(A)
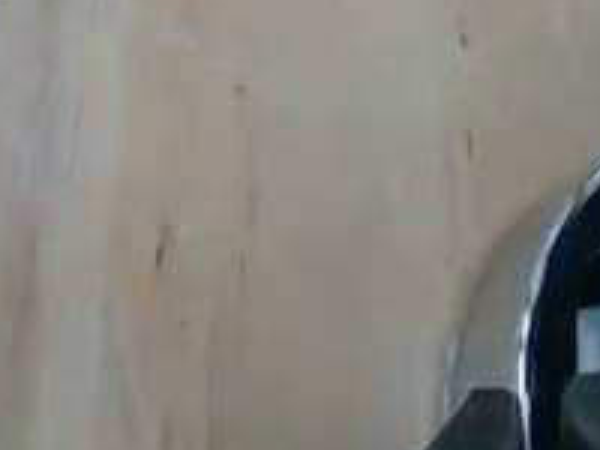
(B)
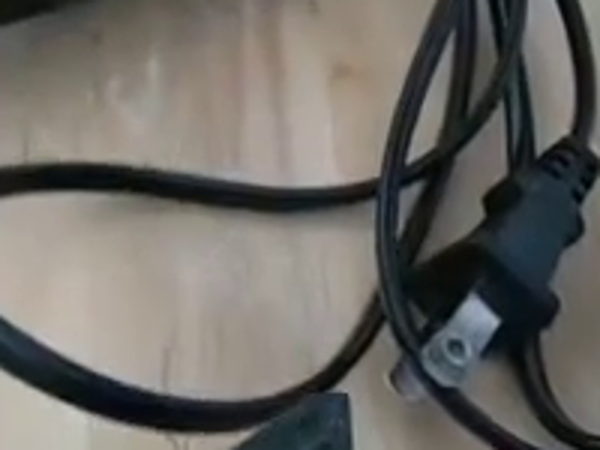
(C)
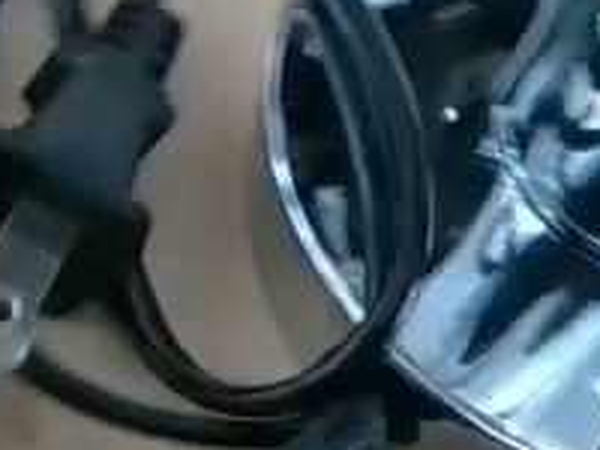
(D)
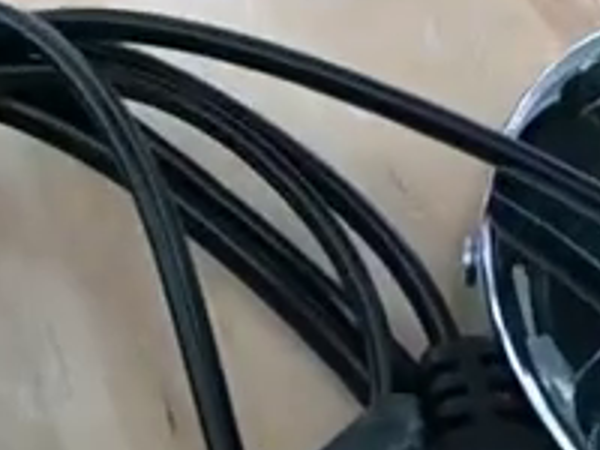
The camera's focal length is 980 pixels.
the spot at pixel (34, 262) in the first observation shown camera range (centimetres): 10.2
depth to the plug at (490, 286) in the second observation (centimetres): 14.9
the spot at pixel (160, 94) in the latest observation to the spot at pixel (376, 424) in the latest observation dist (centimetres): 6.2
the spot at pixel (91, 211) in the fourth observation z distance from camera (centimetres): 13.6
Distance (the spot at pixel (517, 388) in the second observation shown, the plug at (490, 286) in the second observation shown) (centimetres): 1.8
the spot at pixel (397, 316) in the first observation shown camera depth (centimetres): 10.7
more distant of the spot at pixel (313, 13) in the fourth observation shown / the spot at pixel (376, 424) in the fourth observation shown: spot at pixel (313, 13) in the fourth observation shown
